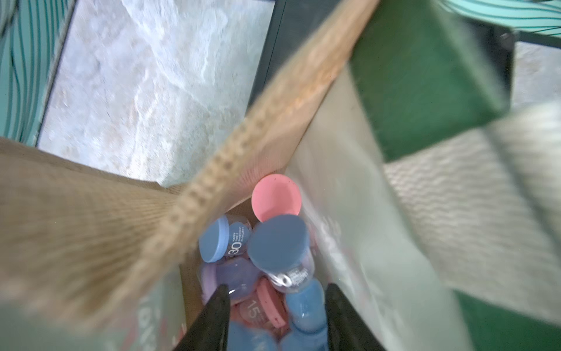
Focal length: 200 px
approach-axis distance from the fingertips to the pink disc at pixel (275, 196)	8.1 cm
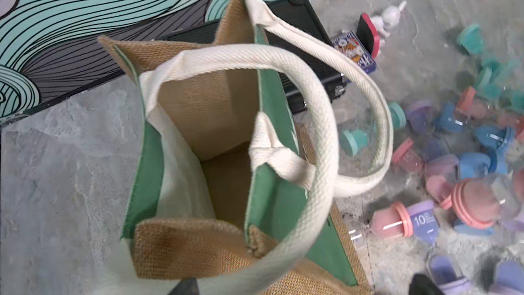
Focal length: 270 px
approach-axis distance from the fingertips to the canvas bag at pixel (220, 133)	25.1 cm
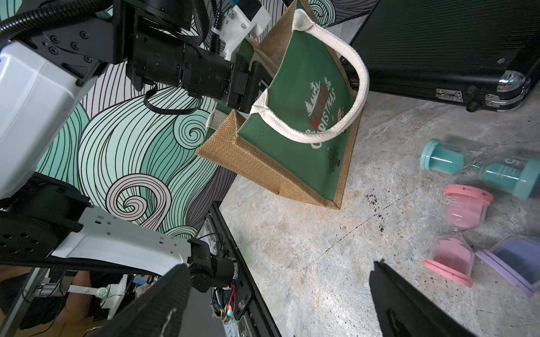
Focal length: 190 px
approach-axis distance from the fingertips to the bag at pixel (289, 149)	20.5 cm
